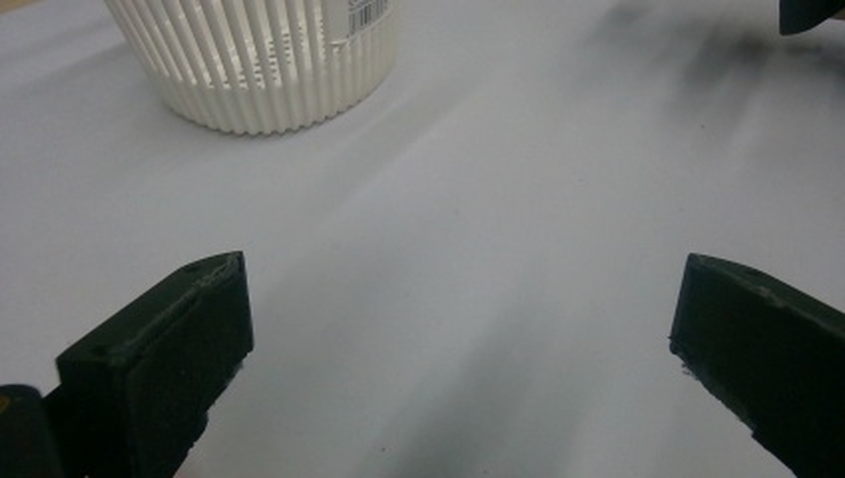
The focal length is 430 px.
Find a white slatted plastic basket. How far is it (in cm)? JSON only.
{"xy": [250, 70], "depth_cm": 19.4}
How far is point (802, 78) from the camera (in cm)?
30.9
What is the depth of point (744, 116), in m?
0.277
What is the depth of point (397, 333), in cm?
17.2
